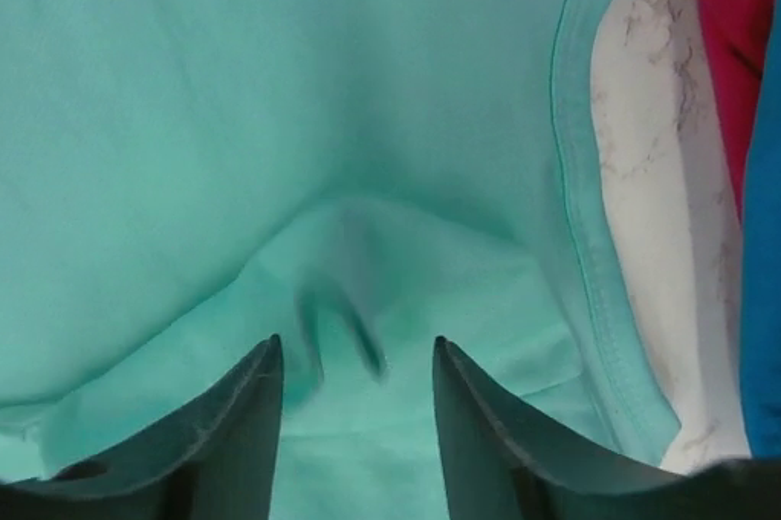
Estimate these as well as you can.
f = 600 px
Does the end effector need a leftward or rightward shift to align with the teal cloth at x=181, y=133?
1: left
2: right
1
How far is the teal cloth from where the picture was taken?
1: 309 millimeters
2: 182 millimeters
2
